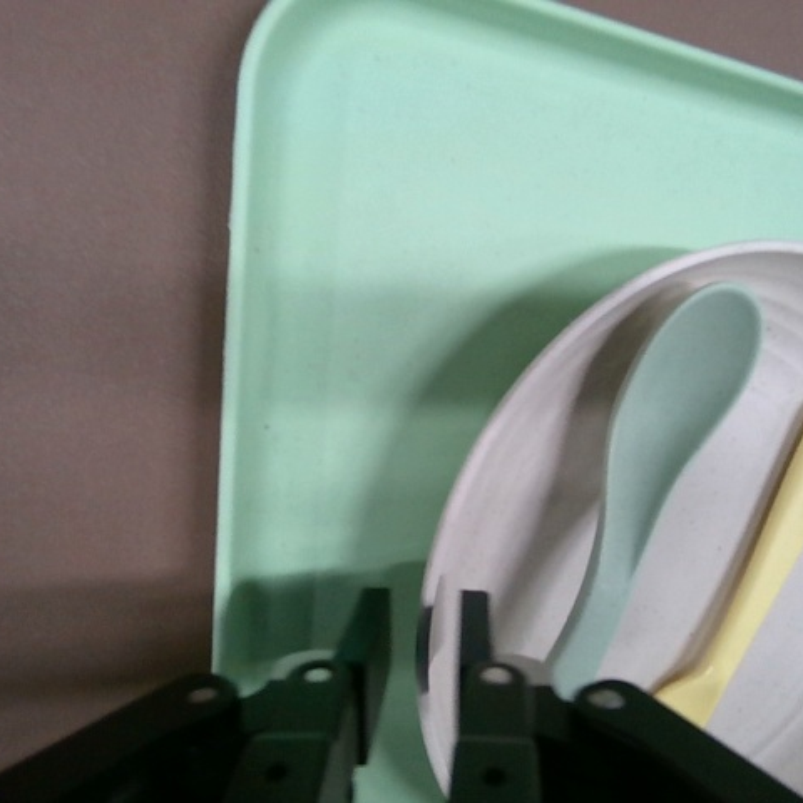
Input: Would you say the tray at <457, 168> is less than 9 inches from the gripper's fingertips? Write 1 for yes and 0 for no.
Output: 1
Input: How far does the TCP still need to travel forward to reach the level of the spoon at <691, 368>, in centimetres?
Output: 1.9 centimetres
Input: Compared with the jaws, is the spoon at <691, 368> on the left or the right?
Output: right
